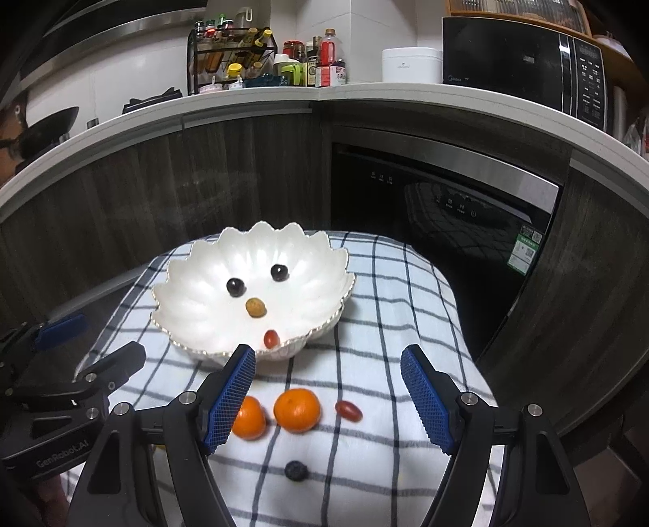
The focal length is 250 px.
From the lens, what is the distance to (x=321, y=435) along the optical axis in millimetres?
215

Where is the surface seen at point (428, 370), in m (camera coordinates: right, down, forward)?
(0.039, 0.036, 0.087)

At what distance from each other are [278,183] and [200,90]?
47.7cm

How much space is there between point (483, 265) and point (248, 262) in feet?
1.476

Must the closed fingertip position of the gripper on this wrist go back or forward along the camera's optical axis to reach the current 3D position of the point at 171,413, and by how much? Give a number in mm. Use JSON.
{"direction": "back", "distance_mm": 67}

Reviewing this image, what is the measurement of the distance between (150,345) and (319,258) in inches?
11.75

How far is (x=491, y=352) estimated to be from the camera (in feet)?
1.515

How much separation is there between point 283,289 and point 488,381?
20.90 inches

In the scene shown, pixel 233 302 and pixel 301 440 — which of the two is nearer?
pixel 301 440

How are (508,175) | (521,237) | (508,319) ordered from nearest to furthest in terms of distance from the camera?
1. (508,175)
2. (521,237)
3. (508,319)

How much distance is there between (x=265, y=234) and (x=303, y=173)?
1.176 feet

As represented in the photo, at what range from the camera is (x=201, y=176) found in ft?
1.728

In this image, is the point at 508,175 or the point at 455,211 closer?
the point at 508,175

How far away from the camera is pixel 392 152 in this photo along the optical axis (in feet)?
1.643

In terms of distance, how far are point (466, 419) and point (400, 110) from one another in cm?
56.3

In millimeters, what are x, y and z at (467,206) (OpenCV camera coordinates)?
(267, -138, 411)

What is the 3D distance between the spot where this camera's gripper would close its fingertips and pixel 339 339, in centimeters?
19.5

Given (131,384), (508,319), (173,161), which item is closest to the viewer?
(131,384)

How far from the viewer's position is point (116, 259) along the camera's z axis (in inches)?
18.63

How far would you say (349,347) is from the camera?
12.07 inches

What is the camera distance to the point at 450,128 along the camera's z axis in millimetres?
366

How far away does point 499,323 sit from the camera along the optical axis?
0.431 metres

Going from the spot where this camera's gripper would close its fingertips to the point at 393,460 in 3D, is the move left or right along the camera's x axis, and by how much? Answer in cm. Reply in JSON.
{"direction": "right", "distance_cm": 6.2}

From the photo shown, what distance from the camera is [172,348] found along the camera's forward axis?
29.1cm

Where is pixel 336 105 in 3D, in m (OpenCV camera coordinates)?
(0.022, -0.478, 0.570)

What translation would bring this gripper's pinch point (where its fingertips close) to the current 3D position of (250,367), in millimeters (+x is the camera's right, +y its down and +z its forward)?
(-38, 6, -20)

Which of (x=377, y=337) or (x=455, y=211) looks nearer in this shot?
(x=377, y=337)
